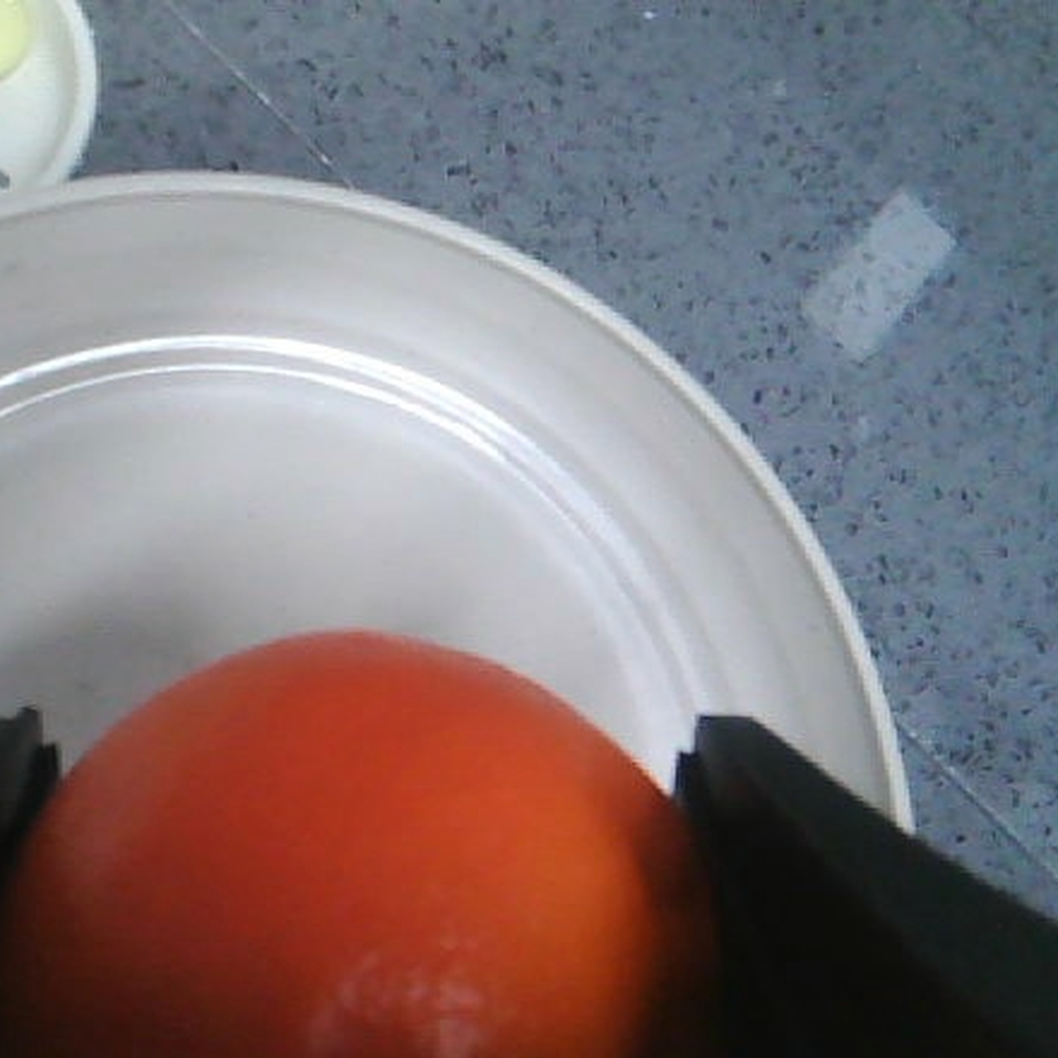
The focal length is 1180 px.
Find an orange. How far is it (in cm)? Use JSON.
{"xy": [349, 900], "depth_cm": 8.6}
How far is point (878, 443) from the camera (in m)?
0.23
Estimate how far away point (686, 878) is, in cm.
10.5
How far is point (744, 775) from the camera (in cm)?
10.1
